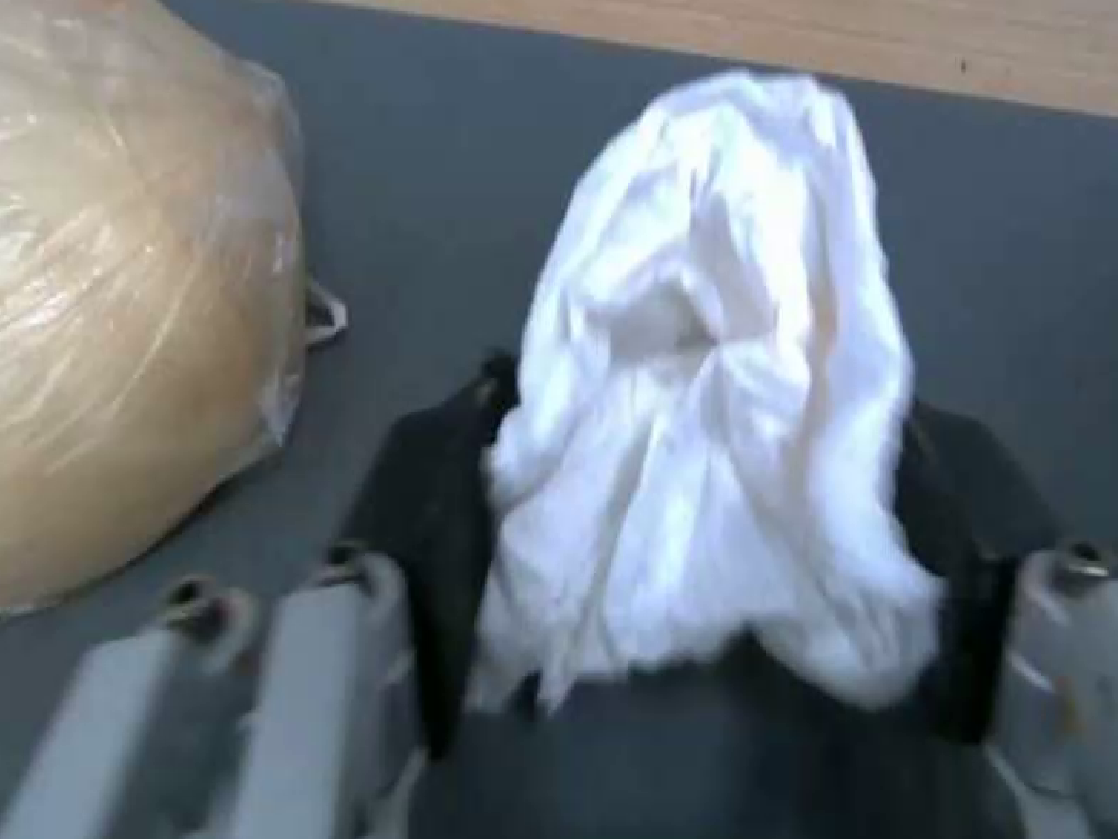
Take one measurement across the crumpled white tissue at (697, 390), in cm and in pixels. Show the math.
True size ≈ 6.2 cm
Endpoints: (519, 392), (913, 389)
Size in the image = √((913 - 519)² + (392 - 389)²) = 394 px
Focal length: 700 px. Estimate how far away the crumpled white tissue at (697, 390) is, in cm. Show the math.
Distance from the camera = focal length · true size / size in the image = 700 · 6.2 / 394 = 11.0 cm
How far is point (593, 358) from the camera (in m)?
0.114
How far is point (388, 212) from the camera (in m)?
0.157
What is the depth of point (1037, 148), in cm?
18.7
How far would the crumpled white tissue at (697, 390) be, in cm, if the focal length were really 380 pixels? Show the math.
Distance from the camera = focal length · true size / size in the image = 380 · 6.2 / 394 = 6.0 cm
